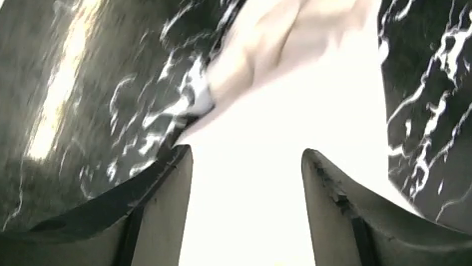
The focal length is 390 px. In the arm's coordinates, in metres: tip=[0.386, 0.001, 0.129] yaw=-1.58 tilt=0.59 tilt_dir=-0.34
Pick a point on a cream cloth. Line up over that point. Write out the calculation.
Cream cloth: pixel (295, 84)
Going straight down, the gripper lands at: (213, 86)
Gap right in the picture ~ 0.045 m
Gap up in the picture ~ 0.007 m
Picture right, in the arm's axes = (cos(yaw), sin(yaw)) = (cos(-1.58), sin(-1.58)) = (-0.009, -1.000)
Picture up, in the arm's axes = (-sin(yaw), cos(yaw)) = (1.000, -0.009)
Move = gap right * picture right + gap up * picture up = 0.045 * (-0.009, -1.000) + 0.007 * (1.000, -0.009) = (0.007, -0.045) m
Goal = tip + move = (0.386, 0.001) + (0.007, -0.045) = (0.393, -0.044) m
Length of the move = sqrt(0.007**2 + (-0.045)**2) = 0.046 m
Lined up already (within 0.02 m)? 0.046 >= 0.02, so no
